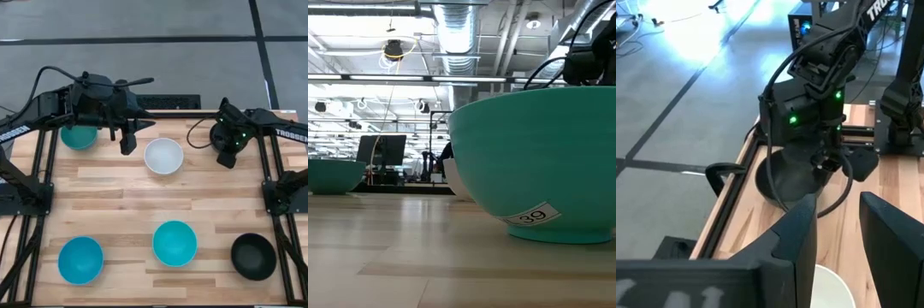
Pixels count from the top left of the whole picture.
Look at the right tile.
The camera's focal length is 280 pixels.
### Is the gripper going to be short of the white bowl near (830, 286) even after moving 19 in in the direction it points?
no

